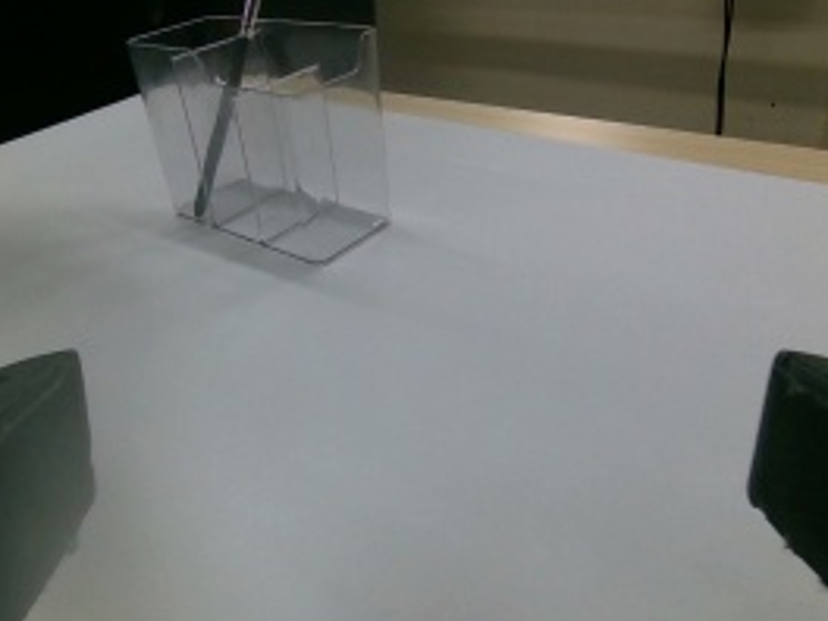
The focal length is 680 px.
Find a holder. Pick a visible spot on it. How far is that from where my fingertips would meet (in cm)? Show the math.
Where the fingertips would meet: pixel (410, 367), depth: about 11.2 cm
Holder: pixel (296, 174), depth: about 31.4 cm
Forward = object depth - fingertip depth = 31.4 - 11.2 = 20.2 cm
Right of the fingertips: about -3.6 cm
Down from the fingertips: about -7.7 cm
Total distance = sqrt(forward^2 + right^2 + down^2) = sqrt(20.2^2 + (-3.6)^2 + (-7.7)^2) = 21.9 cm
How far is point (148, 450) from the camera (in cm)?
24.4
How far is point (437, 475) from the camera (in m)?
0.219
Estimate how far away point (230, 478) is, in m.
0.228
